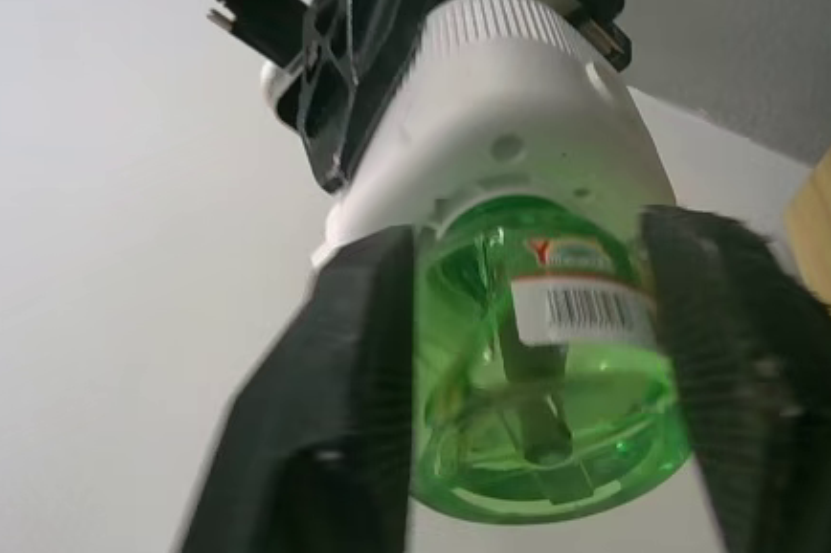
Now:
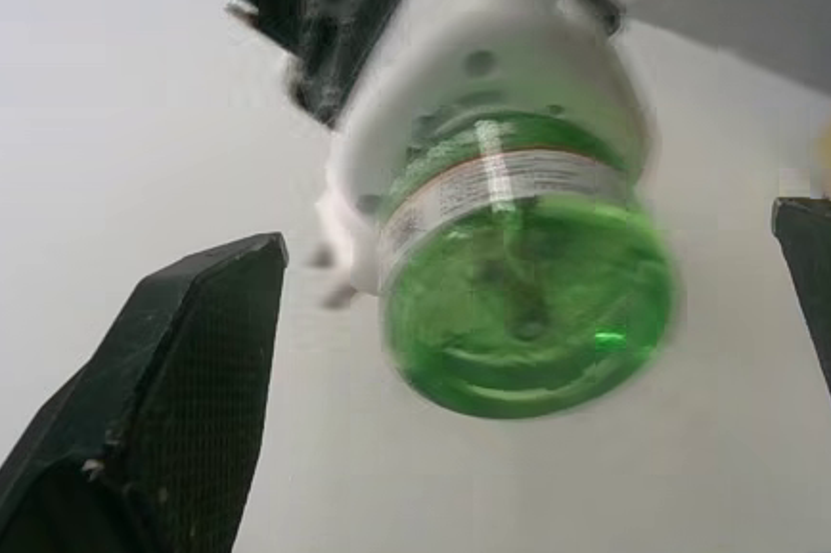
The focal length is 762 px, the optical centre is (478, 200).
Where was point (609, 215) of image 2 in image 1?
moved
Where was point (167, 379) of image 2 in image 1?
on the gripper
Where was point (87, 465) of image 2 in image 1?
on the gripper
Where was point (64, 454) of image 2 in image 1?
on the gripper
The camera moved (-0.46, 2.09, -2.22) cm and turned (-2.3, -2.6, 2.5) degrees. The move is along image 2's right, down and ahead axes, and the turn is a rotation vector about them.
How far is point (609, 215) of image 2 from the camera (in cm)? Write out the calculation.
Match in image 1: it moved, so can't triangulate
Depth: about 11.0 cm
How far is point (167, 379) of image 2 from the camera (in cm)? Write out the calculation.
Match in image 1: it moves with the camera, so can't triangulate
Depth: about 6.9 cm
